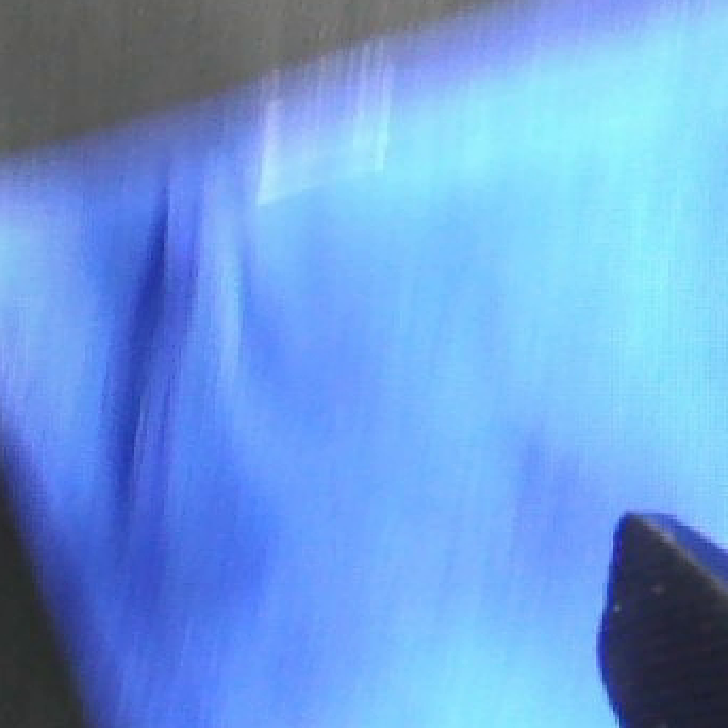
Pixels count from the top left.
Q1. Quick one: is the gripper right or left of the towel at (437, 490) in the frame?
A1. left

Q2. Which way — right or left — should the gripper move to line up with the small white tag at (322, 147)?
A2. right

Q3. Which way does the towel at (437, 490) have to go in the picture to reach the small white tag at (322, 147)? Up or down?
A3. up

